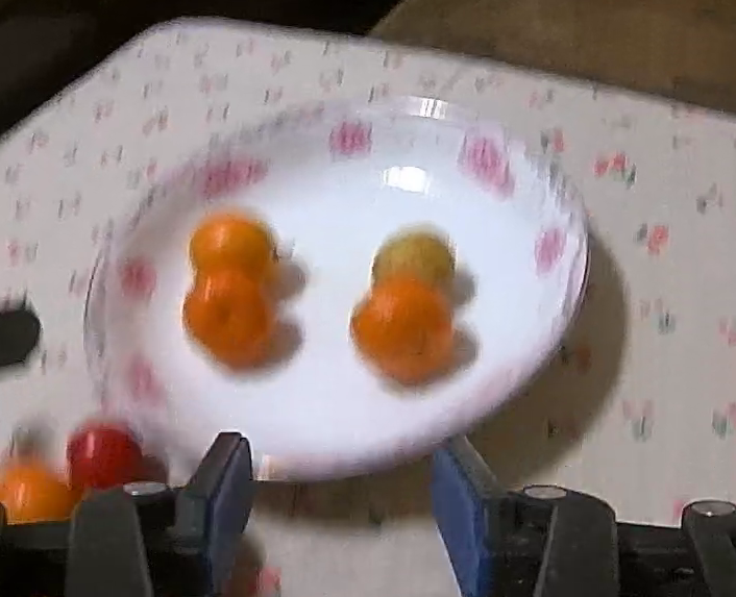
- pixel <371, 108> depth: 33.9 centimetres
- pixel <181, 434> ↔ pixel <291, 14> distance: 57.7 centimetres
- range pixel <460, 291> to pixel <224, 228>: 9.2 centimetres
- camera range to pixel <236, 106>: 41.9 centimetres
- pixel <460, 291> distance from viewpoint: 29.1 centimetres
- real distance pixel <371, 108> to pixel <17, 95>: 27.5 centimetres
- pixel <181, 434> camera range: 24.1 centimetres
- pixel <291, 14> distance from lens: 72.1 centimetres
